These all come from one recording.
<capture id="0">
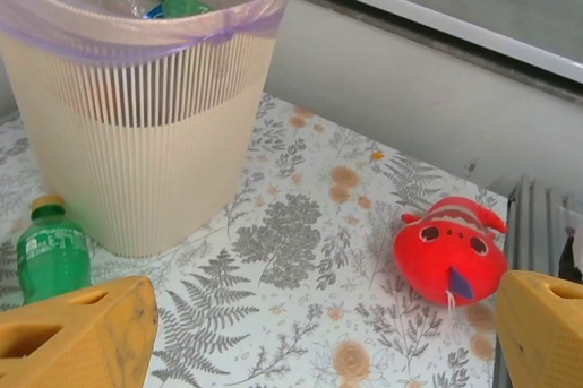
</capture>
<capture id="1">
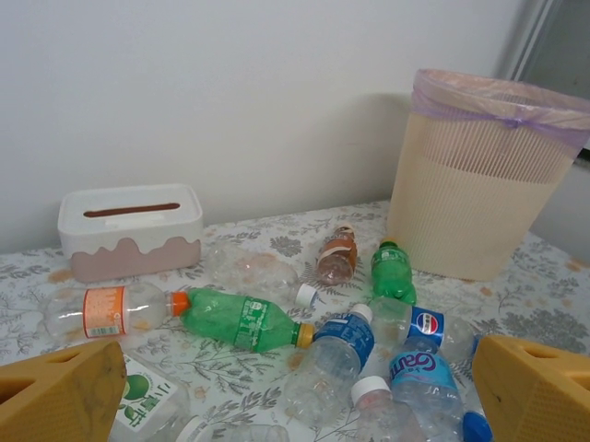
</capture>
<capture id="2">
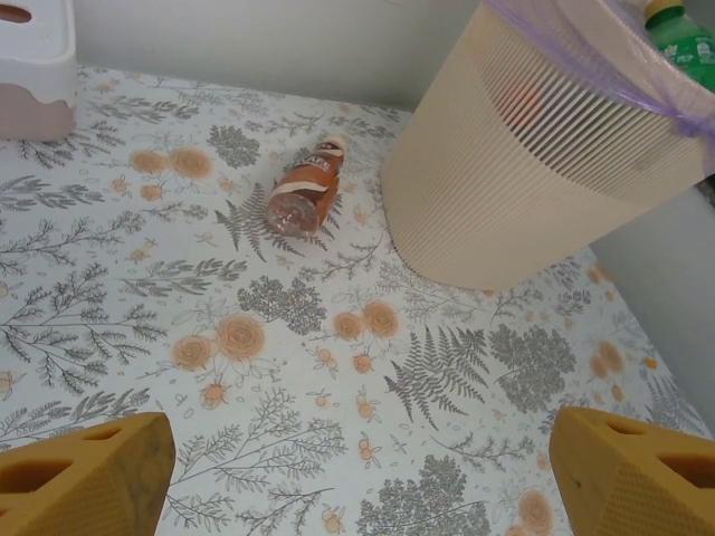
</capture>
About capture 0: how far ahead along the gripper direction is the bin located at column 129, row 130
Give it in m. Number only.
0.275

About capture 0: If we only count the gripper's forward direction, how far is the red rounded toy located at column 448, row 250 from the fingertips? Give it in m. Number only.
0.322

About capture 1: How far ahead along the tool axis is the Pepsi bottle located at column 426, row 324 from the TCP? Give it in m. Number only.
0.285

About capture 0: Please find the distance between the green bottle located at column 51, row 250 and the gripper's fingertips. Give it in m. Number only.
0.421

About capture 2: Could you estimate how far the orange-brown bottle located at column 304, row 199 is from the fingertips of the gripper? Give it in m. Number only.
0.333

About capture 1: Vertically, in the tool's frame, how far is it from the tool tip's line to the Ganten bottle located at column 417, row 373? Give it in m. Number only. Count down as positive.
0.248

